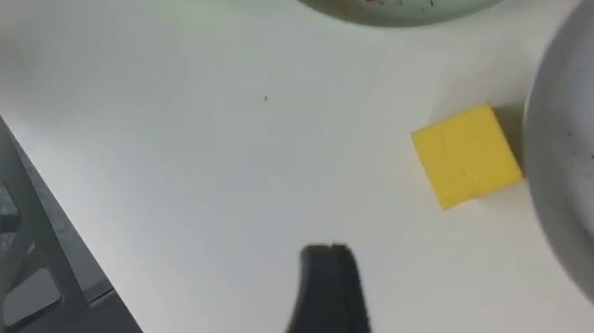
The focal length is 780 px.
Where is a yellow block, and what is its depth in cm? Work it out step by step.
Location: (461, 145)
Edge pixels: (426, 173), (505, 140)
Apparent span = √((505 - 426)² + (173 - 140)²) = 86 px
Actual span ≈ 3.4 cm
Distance = focal length · actual span / apparent span = 780 · 3.4 / 86 = 30.8 cm
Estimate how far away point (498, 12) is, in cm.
36.0
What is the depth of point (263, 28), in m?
0.41
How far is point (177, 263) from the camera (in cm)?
41.6
